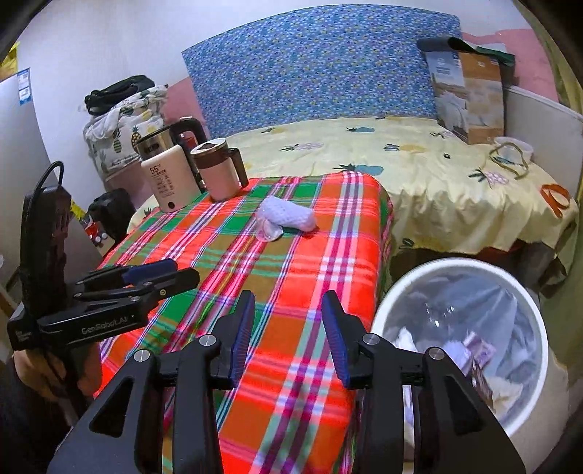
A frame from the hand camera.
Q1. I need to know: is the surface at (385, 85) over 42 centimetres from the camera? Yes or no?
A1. yes

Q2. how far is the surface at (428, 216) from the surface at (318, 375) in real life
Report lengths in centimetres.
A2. 52.2 centimetres or so.

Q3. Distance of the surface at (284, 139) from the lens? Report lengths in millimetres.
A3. About 1104 millimetres.

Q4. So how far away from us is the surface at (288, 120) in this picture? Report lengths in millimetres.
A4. Looks like 1321 millimetres.

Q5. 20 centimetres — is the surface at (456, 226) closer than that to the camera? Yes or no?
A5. no

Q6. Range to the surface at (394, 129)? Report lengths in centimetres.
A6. Roughly 97.2 centimetres.

